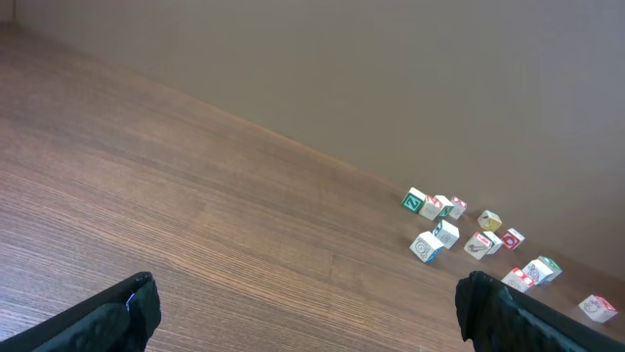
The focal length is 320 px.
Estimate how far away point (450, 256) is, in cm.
49.8
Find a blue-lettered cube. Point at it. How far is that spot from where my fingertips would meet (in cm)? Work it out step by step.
Where the fingertips would meet: at (310, 289), depth ≈ 9.5 cm
Blue-lettered cube: at (426, 245), depth ≈ 45.3 cm
Forward = object depth - fingertip depth = 45.3 - 9.5 = 35.8 cm
Right of the fingertips ≈ 16.2 cm
Down from the fingertips ≈ 6.5 cm
Distance = √(forward² + right² + down²) = √(35.8² + 16.2² + 6.5²) = 39.8 cm
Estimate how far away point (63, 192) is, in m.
0.300
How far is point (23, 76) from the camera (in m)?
0.428
